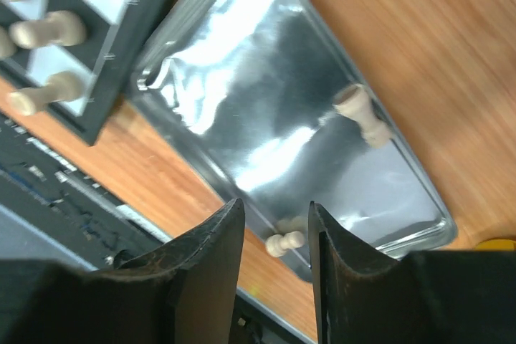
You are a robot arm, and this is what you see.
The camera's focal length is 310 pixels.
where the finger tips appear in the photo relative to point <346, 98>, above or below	Below.
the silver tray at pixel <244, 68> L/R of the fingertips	Left.
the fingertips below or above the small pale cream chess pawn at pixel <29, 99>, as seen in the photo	Below.
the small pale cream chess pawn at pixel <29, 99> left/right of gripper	Left.
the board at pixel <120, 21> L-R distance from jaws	8 cm to the left.
